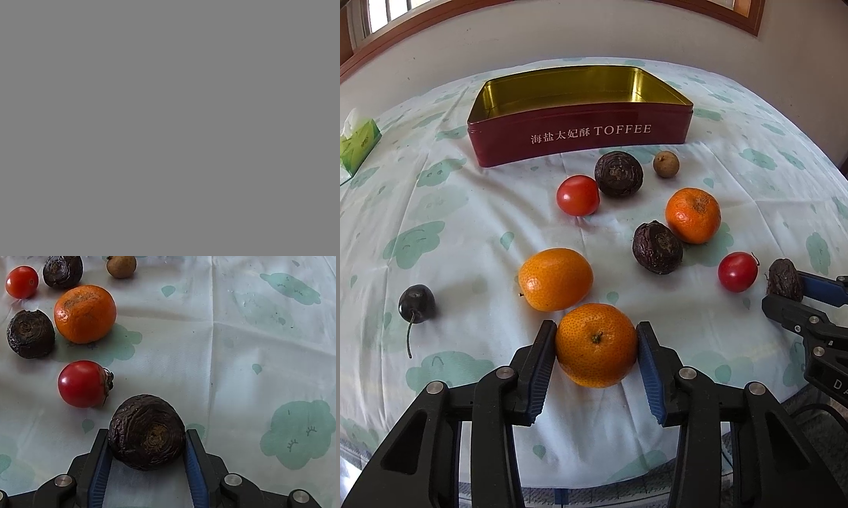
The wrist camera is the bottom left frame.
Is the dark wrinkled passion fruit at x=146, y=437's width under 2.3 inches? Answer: Yes.
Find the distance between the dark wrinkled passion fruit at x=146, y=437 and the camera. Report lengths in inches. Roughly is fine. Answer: Estimated at 4 inches.
